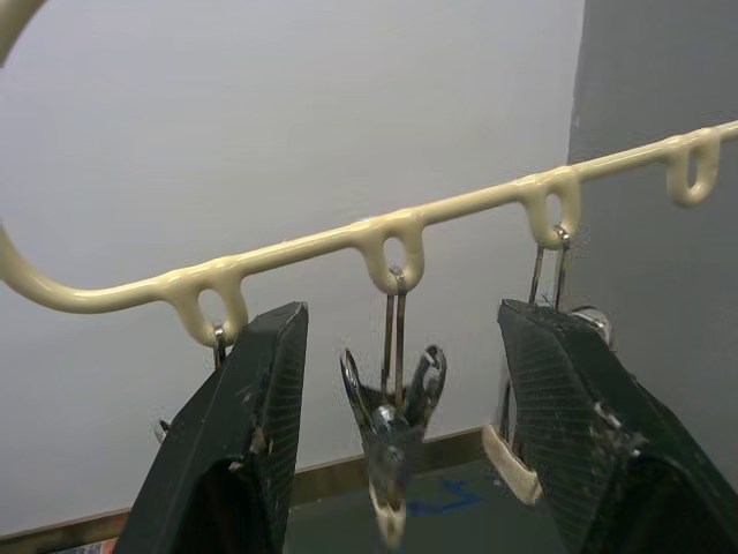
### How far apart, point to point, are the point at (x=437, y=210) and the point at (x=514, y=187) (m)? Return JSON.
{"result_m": 0.023}

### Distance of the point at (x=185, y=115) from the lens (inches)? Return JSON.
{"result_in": 27.8}

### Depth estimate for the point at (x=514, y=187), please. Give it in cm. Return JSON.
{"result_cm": 12.7}

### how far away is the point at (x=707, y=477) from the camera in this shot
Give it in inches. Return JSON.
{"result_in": 2.2}

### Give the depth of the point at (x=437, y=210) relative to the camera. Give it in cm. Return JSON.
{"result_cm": 12.4}

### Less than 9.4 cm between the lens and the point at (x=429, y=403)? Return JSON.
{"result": false}

